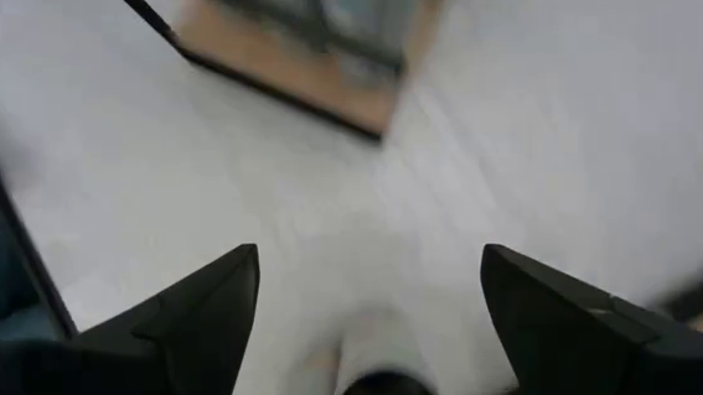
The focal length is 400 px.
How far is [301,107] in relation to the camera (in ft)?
1.201

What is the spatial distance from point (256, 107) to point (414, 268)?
207mm

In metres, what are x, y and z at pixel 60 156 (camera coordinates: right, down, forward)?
(-0.283, -0.040, 0.378)

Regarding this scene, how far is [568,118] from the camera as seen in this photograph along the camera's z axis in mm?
361

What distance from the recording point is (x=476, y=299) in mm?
354

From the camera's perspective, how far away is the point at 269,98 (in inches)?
14.69

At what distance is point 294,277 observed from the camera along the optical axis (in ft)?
1.183

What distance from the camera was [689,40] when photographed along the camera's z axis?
14.26 inches

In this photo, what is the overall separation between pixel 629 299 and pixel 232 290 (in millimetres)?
382

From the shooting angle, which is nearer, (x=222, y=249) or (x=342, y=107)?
(x=342, y=107)

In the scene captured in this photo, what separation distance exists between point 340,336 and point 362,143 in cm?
17.4

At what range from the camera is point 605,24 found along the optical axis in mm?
366

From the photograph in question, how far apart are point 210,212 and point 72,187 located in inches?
5.49

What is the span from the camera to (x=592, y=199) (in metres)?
0.355

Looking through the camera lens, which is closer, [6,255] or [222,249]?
[222,249]

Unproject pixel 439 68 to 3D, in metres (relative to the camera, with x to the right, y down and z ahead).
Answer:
(0.080, -0.117, 0.368)

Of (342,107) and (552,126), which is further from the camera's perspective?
(552,126)

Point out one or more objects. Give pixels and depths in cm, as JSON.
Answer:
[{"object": "spare can", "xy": [386, 393], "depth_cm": 21.2}]
